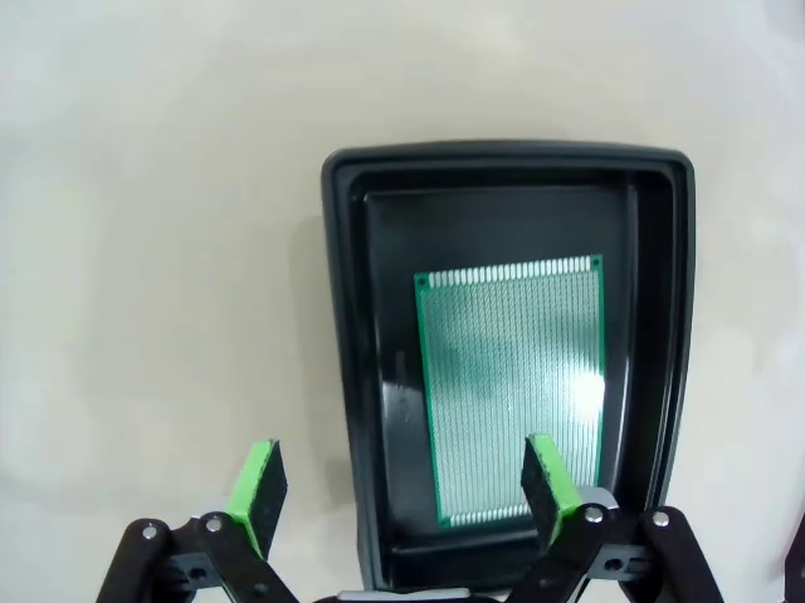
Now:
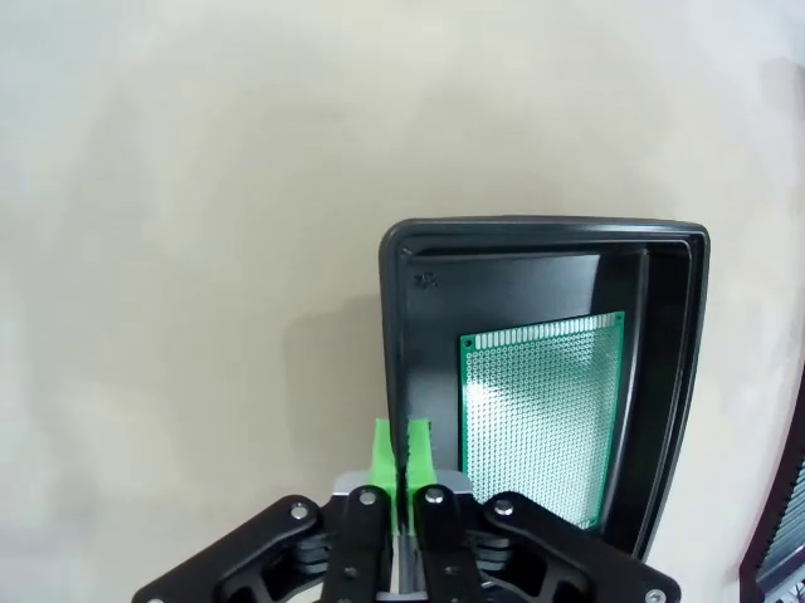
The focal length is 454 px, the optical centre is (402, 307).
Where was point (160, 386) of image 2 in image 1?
[141, 329]
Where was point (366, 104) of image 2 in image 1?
[321, 48]
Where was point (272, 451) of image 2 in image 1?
[244, 395]
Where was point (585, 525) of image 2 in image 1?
hidden
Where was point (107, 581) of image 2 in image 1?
[102, 534]
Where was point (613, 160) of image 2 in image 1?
[590, 82]
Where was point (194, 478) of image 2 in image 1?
[174, 423]
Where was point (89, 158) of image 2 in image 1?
[83, 126]
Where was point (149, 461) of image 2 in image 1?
[133, 406]
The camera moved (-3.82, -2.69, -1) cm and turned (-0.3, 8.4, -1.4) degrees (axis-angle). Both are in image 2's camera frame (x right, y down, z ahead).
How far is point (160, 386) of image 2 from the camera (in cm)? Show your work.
Same point in image 1: (141, 329)
Lens distortion: too large to triangulate
Depth ≈ 16.6 cm
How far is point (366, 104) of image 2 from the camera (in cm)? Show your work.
Same point in image 1: (321, 48)
Lens distortion: too large to triangulate
Depth ≈ 15.9 cm
